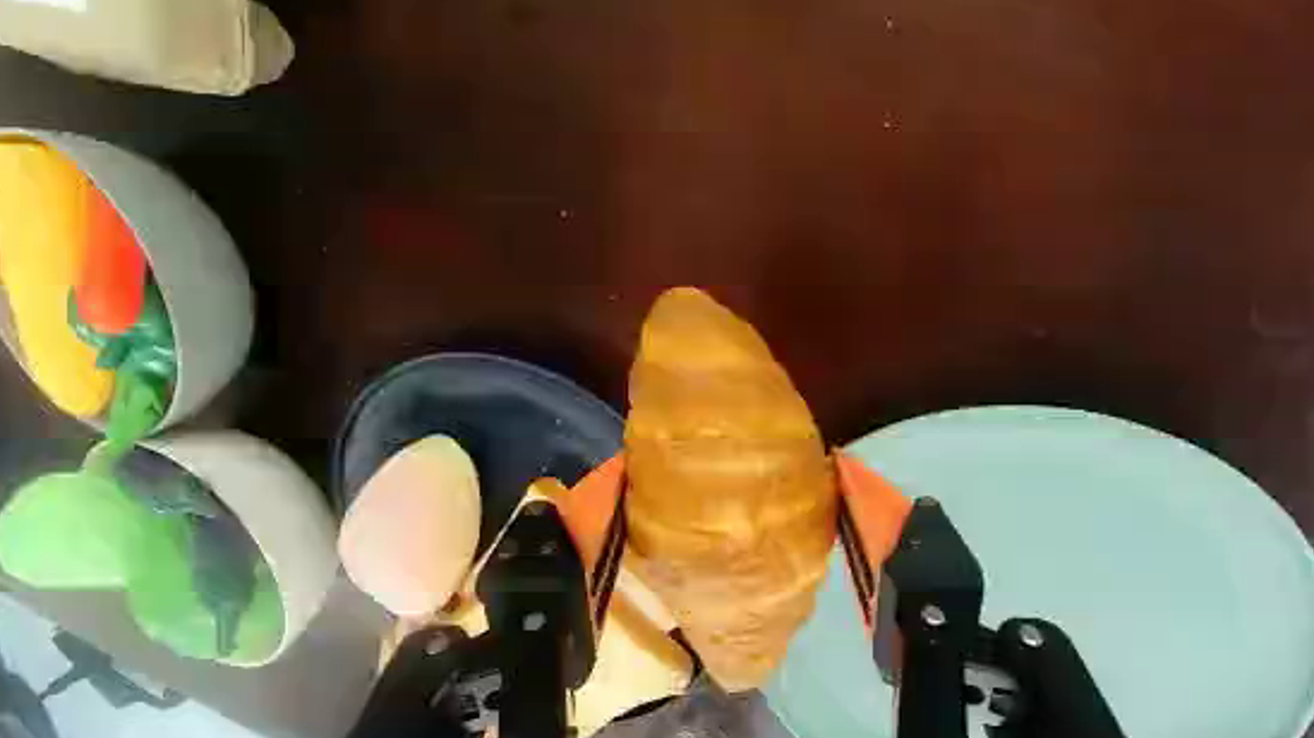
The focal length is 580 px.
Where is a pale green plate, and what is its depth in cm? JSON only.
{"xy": [1106, 528], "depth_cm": 24.4}
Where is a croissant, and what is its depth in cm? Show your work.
Pixel: (727, 475)
Edges: (627, 488), (833, 488)
Span in the image = 833 - 627 = 206 px
Actual span ≈ 6.0 cm
Distance = focal length * actual span / span in the image = 580 * 6.0 / 206 = 16.9 cm
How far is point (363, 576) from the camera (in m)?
0.297
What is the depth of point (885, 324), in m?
0.246
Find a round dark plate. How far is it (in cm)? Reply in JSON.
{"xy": [526, 422], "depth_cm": 30.9}
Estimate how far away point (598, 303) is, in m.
0.278
